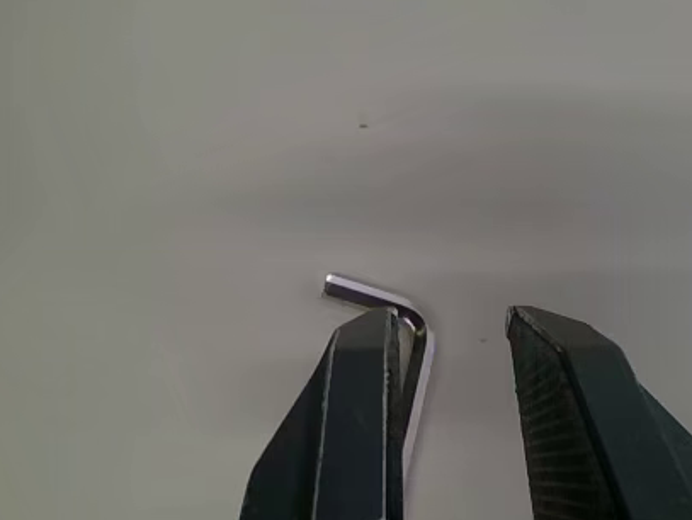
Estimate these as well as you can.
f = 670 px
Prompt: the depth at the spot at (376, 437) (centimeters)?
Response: 6.5 centimeters

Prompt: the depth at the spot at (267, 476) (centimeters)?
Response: 6.6 centimeters

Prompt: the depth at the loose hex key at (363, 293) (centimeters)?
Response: 15.6 centimeters

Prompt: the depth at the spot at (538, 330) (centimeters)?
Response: 8.4 centimeters

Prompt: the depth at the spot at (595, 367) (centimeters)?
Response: 7.1 centimeters

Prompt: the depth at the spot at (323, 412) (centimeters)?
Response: 6.9 centimeters

